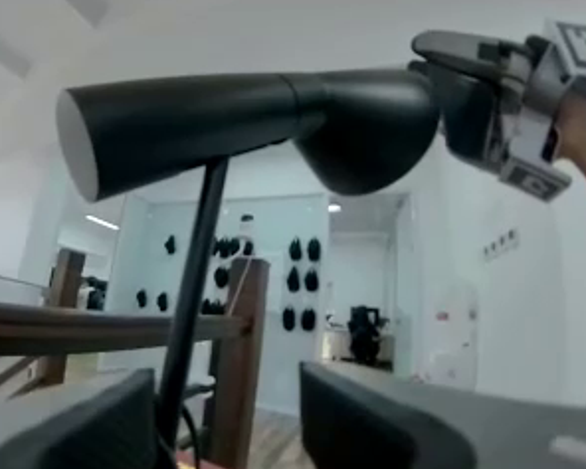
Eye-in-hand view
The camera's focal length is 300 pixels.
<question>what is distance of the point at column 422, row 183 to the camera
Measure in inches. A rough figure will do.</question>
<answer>130 inches.</answer>
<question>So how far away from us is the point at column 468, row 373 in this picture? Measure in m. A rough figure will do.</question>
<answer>1.99 meters.</answer>
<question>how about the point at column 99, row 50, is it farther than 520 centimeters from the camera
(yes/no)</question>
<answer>No.</answer>
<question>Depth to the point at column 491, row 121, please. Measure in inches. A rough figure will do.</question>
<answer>10 inches.</answer>
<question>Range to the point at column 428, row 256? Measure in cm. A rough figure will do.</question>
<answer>303 centimeters.</answer>
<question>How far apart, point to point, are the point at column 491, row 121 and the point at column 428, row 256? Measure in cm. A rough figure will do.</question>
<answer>304 centimeters.</answer>
